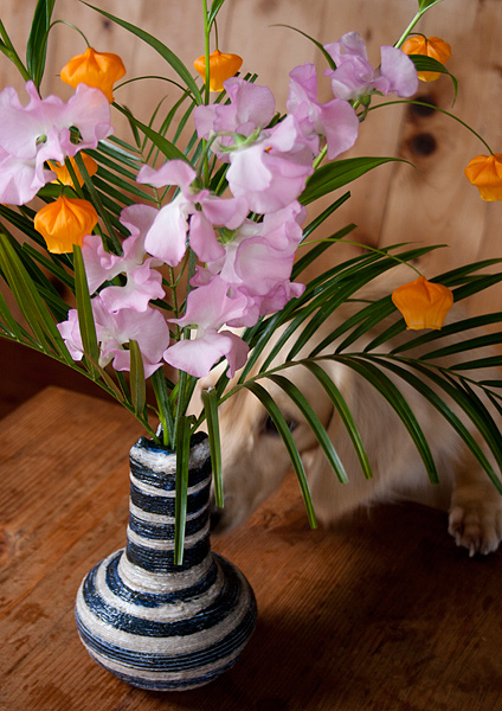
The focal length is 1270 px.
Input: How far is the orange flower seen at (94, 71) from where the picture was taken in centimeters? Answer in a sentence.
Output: The distance between the camera and the orange flower seen at (94, 71) comes out to 77.8 centimeters.
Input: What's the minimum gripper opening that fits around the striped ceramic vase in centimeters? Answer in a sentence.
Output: The width across the striped ceramic vase works out to 13.0 centimeters.
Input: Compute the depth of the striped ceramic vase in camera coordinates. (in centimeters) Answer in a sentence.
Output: In this image, the depth of the striped ceramic vase is roughly 96.4 centimeters.
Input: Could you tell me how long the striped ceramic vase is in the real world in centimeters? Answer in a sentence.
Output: End to end, the striped ceramic vase spans about 18.2 centimeters.
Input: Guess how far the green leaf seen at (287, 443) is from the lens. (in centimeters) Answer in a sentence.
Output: The green leaf seen at (287, 443) has a depth from the camera of 84.5 centimeters.
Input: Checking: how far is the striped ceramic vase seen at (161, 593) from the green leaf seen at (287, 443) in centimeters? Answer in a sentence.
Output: The Euclidean distance from the striped ceramic vase seen at (161, 593) to the green leaf seen at (287, 443) measures 19.4 centimeters.
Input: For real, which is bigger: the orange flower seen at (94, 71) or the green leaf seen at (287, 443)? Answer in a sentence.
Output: In the comparison of the orange flower seen at (94, 71) and the green leaf seen at (287, 443), the larger is the green leaf.
